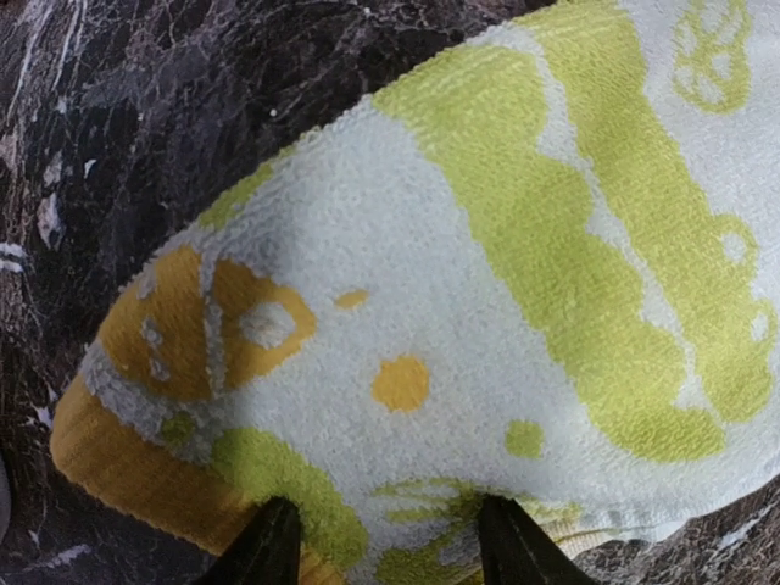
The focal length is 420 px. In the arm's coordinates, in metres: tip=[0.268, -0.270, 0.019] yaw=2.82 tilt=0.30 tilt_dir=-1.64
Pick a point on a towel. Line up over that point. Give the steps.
Towel: pixel (496, 283)
Going straight down, the gripper lands at: (389, 515)
Gap right in the image ≈ 0.022 m
Gap up in the image ≈ 0.057 m
Image right, in the arm's axes = (cos(yaw), sin(yaw)) = (cos(2.82), sin(2.82)) = (-0.949, 0.316)
Image up, in the arm's axes = (-sin(yaw), cos(yaw)) = (-0.316, -0.949)
Move = gap right × image right + gap up × image up = 0.022 × (-0.949, 0.316) + 0.057 × (-0.316, -0.949) = (-0.039, -0.047) m
Target = tip + move = (0.268, -0.270) + (-0.039, -0.047) = (0.229, -0.317) m
Length of the move = √((-0.039)² + (-0.047)²) = 0.061 m
Lined up before the move (within 0.02 m)? 0.061 ≥ 0.02, so no
